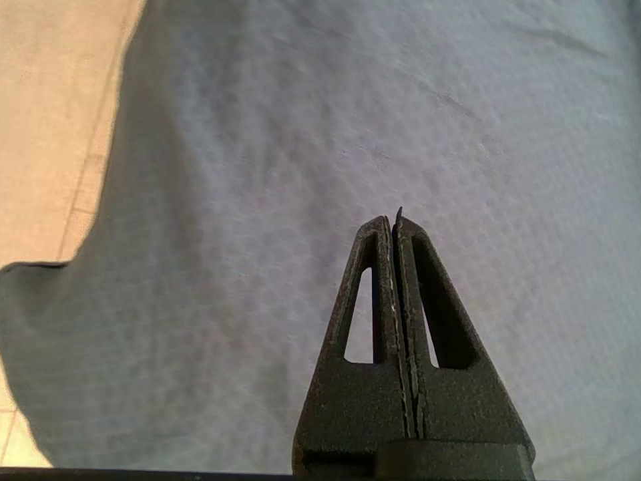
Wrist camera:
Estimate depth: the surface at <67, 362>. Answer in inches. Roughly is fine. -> 8
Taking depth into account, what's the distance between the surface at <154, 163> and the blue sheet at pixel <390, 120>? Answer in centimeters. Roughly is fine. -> 11
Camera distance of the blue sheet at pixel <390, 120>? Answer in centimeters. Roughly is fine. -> 19
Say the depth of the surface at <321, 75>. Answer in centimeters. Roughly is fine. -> 18
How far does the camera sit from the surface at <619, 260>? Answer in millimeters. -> 256
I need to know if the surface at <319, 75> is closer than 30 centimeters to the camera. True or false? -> true
